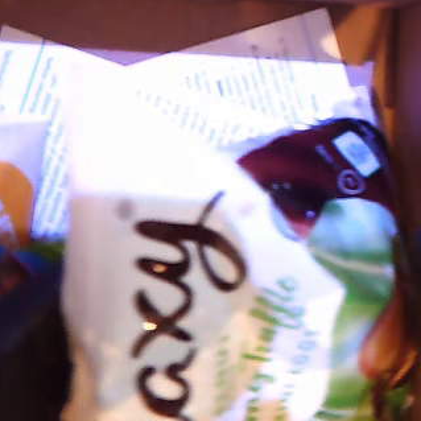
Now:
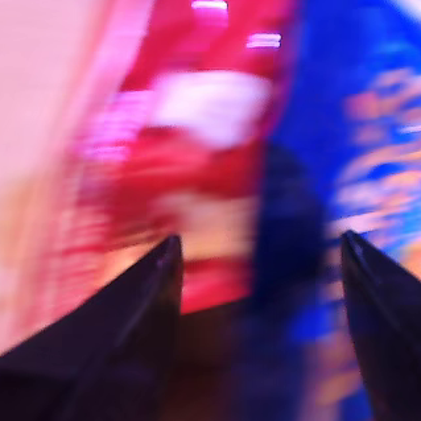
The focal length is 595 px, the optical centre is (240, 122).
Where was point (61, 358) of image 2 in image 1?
on the gripper
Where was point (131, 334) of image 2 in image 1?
on the gripper
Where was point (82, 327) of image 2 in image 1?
on the gripper
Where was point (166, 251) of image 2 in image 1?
on the gripper
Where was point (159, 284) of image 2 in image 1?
on the gripper
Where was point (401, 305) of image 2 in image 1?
on the gripper
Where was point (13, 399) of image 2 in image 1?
on the gripper
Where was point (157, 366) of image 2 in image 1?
on the gripper
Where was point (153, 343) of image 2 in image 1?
on the gripper
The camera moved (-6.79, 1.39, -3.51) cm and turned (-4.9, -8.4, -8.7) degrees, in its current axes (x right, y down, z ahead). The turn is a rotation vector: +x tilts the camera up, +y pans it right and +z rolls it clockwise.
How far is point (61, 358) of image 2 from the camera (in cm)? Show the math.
In image 1: it moves with the camera, so can't triangulate
Depth ≈ 8.2 cm
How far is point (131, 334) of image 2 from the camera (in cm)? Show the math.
In image 1: it moves with the camera, so can't triangulate
Depth ≈ 9.5 cm
